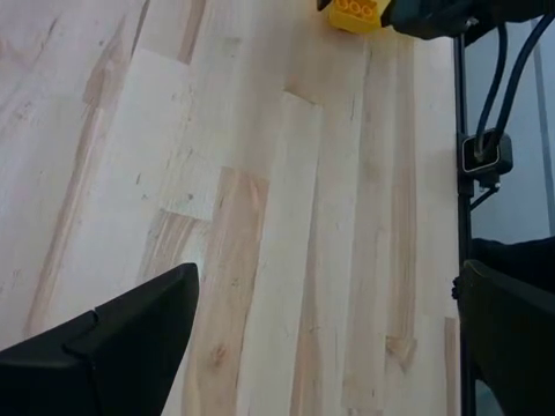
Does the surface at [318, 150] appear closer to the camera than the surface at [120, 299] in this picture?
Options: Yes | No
No

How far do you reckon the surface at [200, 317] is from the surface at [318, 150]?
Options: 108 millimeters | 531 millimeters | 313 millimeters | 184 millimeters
184 millimeters

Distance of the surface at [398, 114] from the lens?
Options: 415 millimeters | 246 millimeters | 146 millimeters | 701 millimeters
415 millimeters

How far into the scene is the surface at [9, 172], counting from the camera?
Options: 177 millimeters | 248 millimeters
248 millimeters

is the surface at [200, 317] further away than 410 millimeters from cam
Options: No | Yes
No

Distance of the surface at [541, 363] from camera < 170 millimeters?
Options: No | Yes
Yes

